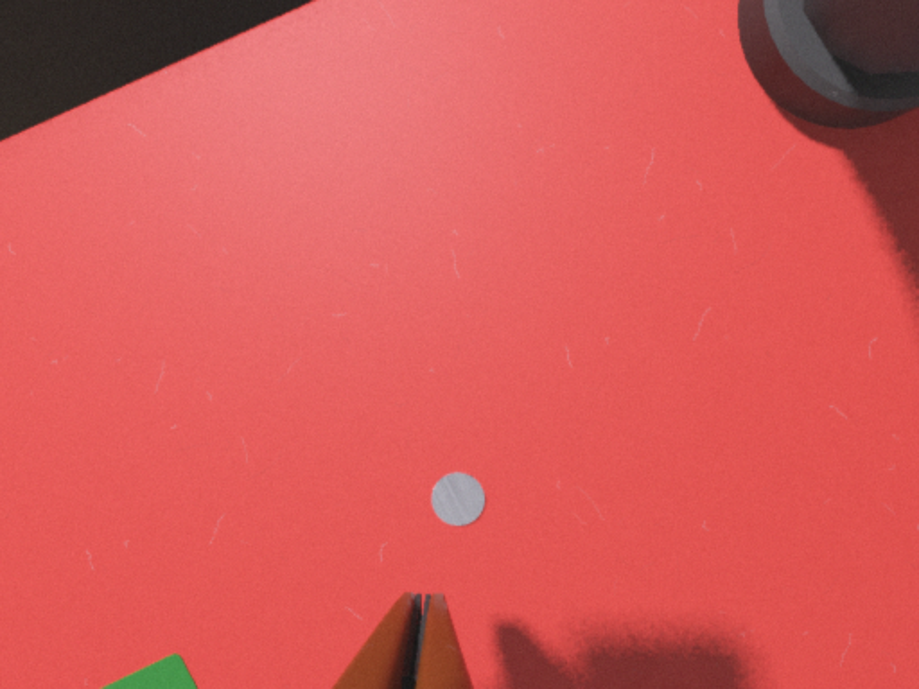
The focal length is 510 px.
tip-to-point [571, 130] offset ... Right: 5 cm / up: 15 cm / forward: 8 cm.
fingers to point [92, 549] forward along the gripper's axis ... 8 cm.
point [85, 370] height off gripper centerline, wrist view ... Up: 5 cm.
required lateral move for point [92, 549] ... Left.
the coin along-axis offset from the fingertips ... 8 cm.
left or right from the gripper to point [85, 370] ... Left.
